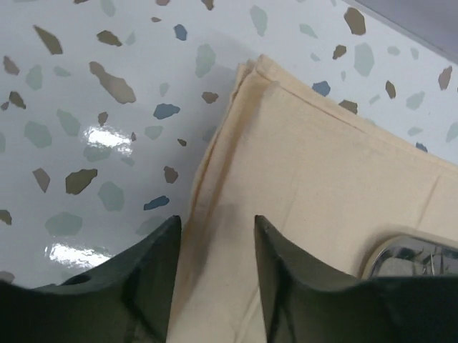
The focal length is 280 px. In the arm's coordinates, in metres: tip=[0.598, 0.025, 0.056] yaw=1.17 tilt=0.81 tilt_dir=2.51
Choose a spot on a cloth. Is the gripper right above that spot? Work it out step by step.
Cloth: pixel (342, 186)
Going straight down, the gripper lands at: (208, 209)
Error right in the picture ≈ 0.101 m
Error up in the picture ≈ 0.012 m
Picture right, in the arm's axes = (cos(yaw), sin(yaw)) = (cos(1.17), sin(1.17)) = (0.390, 0.921)
Picture up, in the arm's axes = (-sin(yaw), cos(yaw)) = (-0.921, 0.390)
Move = error right × picture right + error up × picture up = 0.101 × (0.390, 0.921) + 0.012 × (-0.921, 0.390) = (0.028, 0.098) m
Goal = tip + move = (0.598, 0.025) + (0.028, 0.098) = (0.626, 0.123) m
Distance to move = √(0.028² + 0.098²) = 0.102 m
Lined up (within 0.02 m)? 0.102 ≥ 0.02, so no
